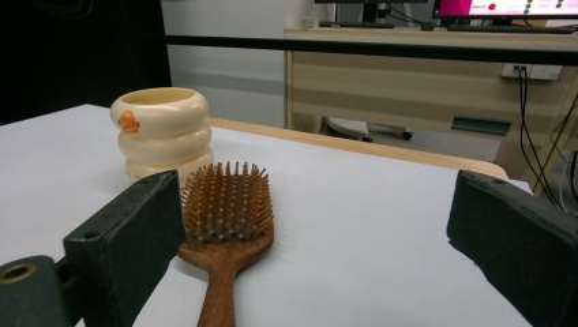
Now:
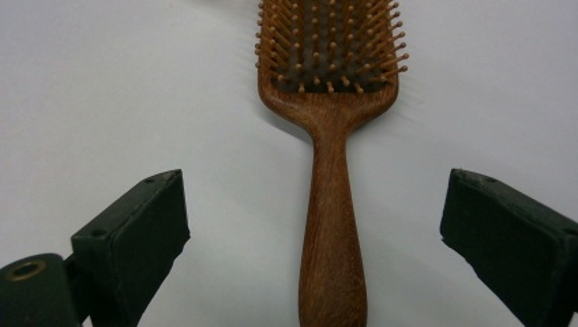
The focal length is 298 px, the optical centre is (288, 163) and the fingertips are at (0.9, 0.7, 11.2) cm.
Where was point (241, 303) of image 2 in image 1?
out of view
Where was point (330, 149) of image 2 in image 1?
[219, 277]
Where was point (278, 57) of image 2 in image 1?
[192, 225]
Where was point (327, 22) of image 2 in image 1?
[230, 202]
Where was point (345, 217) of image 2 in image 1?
[225, 321]
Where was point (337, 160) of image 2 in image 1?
[224, 283]
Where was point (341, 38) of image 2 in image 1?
[238, 211]
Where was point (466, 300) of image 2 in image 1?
out of view
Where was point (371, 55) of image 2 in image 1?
[258, 220]
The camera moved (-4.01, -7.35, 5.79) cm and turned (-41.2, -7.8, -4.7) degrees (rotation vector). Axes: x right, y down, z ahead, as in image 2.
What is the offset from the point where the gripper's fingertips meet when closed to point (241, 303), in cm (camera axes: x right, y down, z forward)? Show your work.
Same point in image 1: out of view, so can't triangulate
Estimated depth ~ 14.2 cm
Right of the camera = (x - centre x) * depth / focal length = (241 - 288) * 14.2 / 298 = -2.2 cm
Down from the camera = (y - centre y) * depth / focal length = (303 - 163) * 14.2 / 298 = 6.7 cm
Offset = (right, down, depth) - fingertips = (-2.2, 6.7, 14.2) - (0.9, 0.7, 11.2) = (-3.1, 6.0, 3.0) cm
Between the fingers? no
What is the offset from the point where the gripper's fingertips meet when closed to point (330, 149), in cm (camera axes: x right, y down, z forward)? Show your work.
Same point in image 1: (219, 277)
Lens distortion: small
Without the rotation = (219, 277) rotated by (41.2, 7.8, 4.7) degrees = (263, 48)
Parallax in y = 48 - 149 = -101 px
Pixels from centre = 48 - 163 = -115 px
Depth = (focal length * move down - pixels from centre * move ahead) / parallax = (298 * (-7.35) - (-115) * 5.79) / (-101) = (-2190.3 - (-665.85)) / (-101) = -1524.45 / (-101) = 15.1 cm
Right of the camera = (x - centre x) * depth / focal length = (330 - 288) * 15.1 / 298 = 2.1 cm
Down from the camera = (y - centre y) * depth / focal length = (149 - 163) * 15.1 / 298 = -0.7 cm
Offset = (right, down, depth) - fingertips = (2.1, -0.7, 15.1) - (0.9, 0.7, 11.2) = (1.2, -1.4, 3.9) cm
Between the fingers? no
